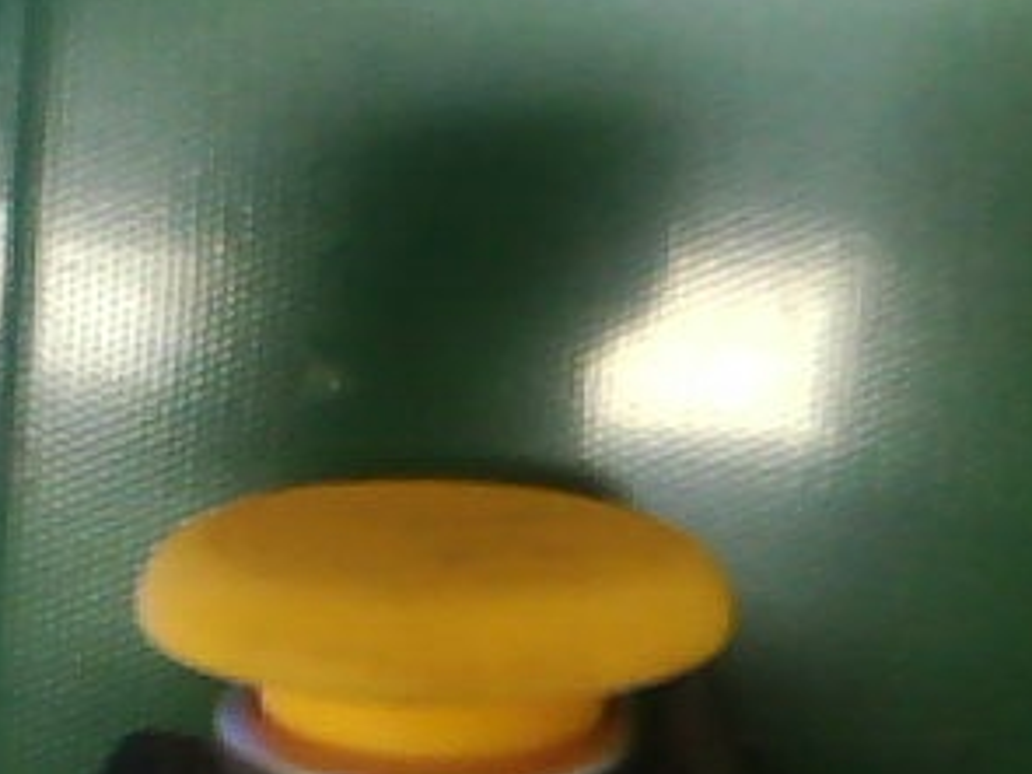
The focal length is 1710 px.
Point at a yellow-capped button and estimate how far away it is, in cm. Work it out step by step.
Pixel: (421, 628)
Endpoints: (145, 628), (729, 628)
Span in the image = 729 − 145 = 584 px
Physical span ≈ 4.1 cm
Distance = focal length × physical span / span in the image = 1710 × 4.1 / 584 = 12.0 cm
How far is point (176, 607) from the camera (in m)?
0.117
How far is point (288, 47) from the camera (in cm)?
14.6
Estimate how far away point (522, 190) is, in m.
0.147
